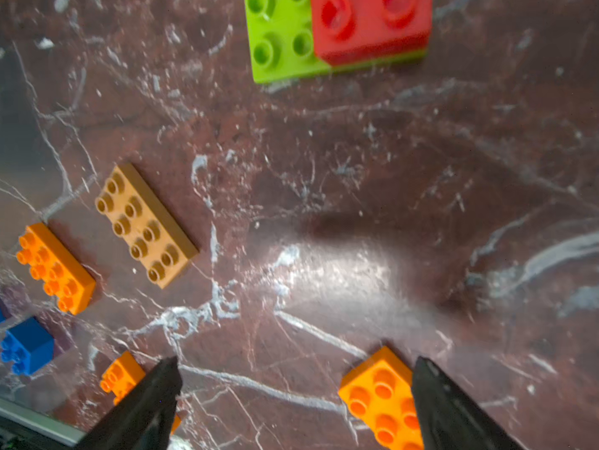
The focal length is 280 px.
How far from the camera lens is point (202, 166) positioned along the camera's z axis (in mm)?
144

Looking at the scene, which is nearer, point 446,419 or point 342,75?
point 446,419

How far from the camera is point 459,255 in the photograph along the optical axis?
11.2cm

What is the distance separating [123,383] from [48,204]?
134 mm

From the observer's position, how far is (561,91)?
3.45 inches

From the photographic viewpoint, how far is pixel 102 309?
0.21m

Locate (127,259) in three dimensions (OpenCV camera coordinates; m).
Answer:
(-0.114, 0.021, 0.187)

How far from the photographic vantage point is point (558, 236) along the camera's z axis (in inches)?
3.90

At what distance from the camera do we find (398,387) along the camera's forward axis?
0.421 feet

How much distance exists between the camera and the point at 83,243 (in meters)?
0.20

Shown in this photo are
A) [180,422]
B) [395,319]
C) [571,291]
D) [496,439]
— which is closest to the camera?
[496,439]

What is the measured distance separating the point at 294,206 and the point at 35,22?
0.613 feet

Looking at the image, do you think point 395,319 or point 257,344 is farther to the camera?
point 257,344

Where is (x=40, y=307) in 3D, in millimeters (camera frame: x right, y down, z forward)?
(-229, 68, 249)

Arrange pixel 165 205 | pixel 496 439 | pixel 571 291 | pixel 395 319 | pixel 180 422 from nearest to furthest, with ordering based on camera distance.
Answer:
1. pixel 496 439
2. pixel 571 291
3. pixel 395 319
4. pixel 165 205
5. pixel 180 422

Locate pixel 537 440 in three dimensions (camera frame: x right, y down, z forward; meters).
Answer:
(0.097, 0.082, 0.122)

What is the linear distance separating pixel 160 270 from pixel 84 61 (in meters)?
0.12

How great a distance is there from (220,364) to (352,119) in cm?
15.7

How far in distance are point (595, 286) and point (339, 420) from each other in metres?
0.13

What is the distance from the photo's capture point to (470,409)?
73mm

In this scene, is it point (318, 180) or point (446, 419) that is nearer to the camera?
point (446, 419)

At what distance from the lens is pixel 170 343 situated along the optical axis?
195mm

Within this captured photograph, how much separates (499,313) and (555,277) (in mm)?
22
